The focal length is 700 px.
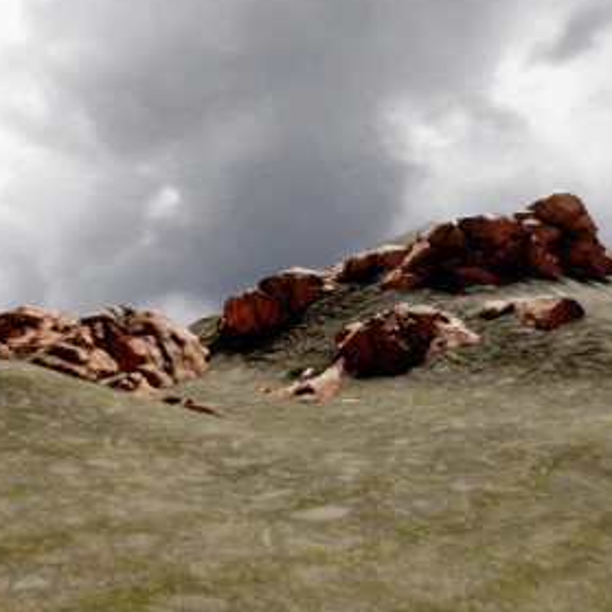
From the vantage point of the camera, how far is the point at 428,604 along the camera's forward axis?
12791 millimetres

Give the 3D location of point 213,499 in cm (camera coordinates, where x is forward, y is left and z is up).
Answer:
(1859, 240, -513)

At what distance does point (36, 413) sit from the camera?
79.1 ft

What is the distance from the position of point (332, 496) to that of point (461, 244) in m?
28.7

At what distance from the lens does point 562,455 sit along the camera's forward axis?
67.1ft

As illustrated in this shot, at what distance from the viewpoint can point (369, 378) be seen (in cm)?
3432

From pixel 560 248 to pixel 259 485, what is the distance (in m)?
39.6

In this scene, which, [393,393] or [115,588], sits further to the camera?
[393,393]

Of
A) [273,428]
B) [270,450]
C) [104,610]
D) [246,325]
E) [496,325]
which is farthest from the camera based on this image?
[246,325]

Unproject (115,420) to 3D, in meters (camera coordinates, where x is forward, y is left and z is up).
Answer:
(24.50, 6.56, -4.00)

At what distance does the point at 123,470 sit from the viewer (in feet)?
65.9

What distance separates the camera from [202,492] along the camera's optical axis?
19113 mm

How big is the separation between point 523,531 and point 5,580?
10944 mm

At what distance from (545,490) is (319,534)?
6.35m

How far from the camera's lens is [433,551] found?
15511 millimetres

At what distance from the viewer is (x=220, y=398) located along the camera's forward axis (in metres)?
35.0

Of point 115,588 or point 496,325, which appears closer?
point 115,588

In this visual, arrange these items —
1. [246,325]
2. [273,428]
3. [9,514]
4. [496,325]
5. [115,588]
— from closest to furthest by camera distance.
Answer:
[115,588] → [9,514] → [273,428] → [496,325] → [246,325]

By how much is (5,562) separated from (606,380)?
22.9m

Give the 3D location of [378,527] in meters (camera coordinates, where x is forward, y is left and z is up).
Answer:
(16.99, -1.78, -5.41)

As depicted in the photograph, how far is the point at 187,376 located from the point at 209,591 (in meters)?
29.3

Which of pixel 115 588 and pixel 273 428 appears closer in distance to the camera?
pixel 115 588

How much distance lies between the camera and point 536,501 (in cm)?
1785
